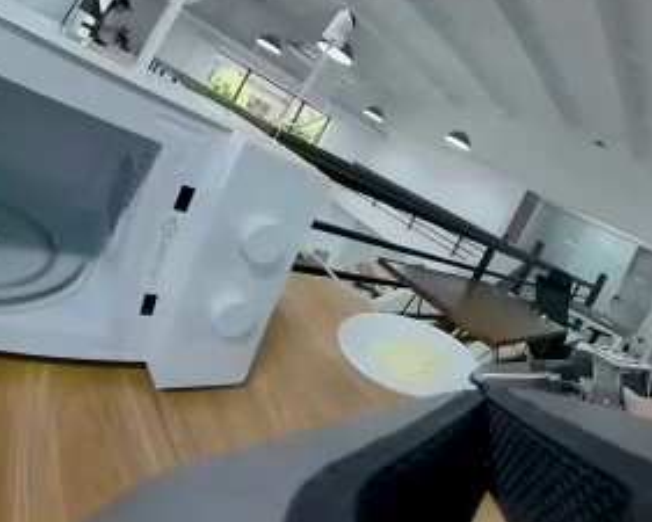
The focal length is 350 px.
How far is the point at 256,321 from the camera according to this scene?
365mm

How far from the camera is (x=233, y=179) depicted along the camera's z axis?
28.8cm

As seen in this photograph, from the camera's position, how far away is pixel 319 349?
0.567 m

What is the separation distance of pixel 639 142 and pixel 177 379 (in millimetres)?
6120

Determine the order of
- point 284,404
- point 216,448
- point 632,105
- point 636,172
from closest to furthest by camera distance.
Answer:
1. point 216,448
2. point 284,404
3. point 632,105
4. point 636,172

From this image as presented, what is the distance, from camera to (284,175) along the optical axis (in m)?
0.303

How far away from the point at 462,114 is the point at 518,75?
1569 mm

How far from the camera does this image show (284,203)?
0.315m

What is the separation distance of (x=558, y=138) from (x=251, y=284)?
633.1 centimetres

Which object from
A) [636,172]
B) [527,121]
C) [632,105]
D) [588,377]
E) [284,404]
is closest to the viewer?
[588,377]

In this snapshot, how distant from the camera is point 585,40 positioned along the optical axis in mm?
2726

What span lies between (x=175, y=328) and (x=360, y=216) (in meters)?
7.504

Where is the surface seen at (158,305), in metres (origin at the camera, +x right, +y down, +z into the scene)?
(-0.152, 0.041, 0.338)

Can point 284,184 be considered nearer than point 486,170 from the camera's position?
Yes

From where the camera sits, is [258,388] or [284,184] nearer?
[284,184]

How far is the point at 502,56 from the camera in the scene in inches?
164.94

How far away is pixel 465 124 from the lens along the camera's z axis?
230.21 inches

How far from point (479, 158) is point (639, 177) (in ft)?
9.441

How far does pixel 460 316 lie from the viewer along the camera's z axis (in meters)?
1.131

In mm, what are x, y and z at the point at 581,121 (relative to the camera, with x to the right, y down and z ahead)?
(4095, -2341, 4462)

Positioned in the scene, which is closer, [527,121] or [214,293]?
[214,293]

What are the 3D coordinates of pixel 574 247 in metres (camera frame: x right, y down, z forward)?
(4.094, -0.144, 4.905)

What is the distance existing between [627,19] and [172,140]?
397.6 centimetres
